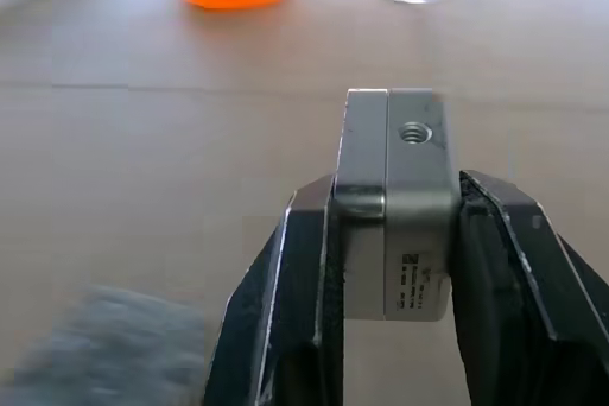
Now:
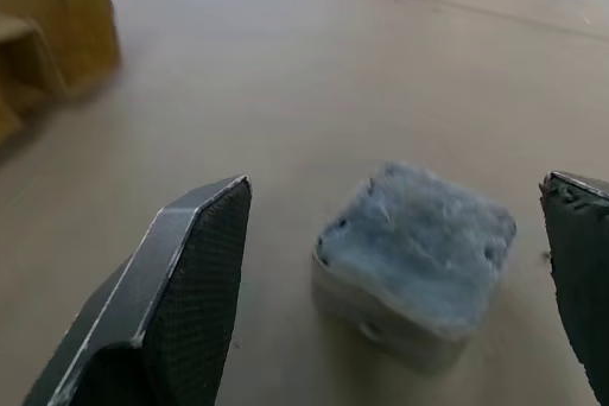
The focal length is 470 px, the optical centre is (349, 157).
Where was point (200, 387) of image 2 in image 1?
on the gripper
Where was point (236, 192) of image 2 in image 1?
on the gripper
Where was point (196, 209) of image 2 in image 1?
on the gripper
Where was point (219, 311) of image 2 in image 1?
on the gripper
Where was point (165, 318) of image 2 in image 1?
on the gripper
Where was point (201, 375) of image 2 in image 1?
on the gripper
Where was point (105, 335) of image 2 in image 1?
on the gripper
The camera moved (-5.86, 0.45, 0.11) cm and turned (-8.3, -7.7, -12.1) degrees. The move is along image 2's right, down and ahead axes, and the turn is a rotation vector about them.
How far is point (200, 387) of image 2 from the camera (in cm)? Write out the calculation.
In image 1: it moves with the camera, so can't triangulate
Depth: about 6.9 cm
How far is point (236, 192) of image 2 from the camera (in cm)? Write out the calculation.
In image 1: it moves with the camera, so can't triangulate
Depth: about 9.4 cm
